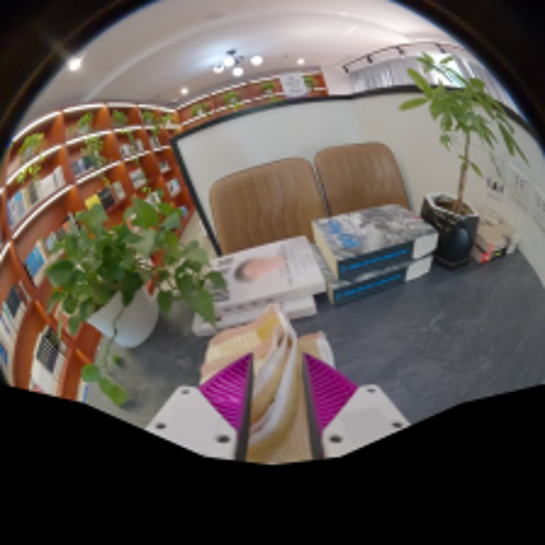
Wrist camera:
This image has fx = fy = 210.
<question>Along the camera's optical axis, how much farther is the spot at (169, 295) than the spot at (395, 368)? Use cm.</question>
<answer>12.9 cm.</answer>
<question>Which one's further back, the spot at (344, 210) or the spot at (356, 378)?</question>
<answer>The spot at (344, 210).</answer>
<question>Which one is less deep in the scene, the spot at (234, 208) or the spot at (334, 120)?</question>
<answer>The spot at (234, 208).</answer>
<question>So how far away from us is the spot at (351, 186) in this picture? Use cm.</question>
<answer>82.3 cm.</answer>
<question>In the actual world, the spot at (395, 368) is how far from the spot at (234, 208)? Use cm.</question>
<answer>70.8 cm.</answer>
<question>how far the spot at (344, 210) from the spot at (334, 120)
Use cm.</question>
<answer>71.9 cm.</answer>
<question>What's the length of the vector from the spot at (351, 186) to the spot at (169, 295)? Use cm.</question>
<answer>81.8 cm.</answer>
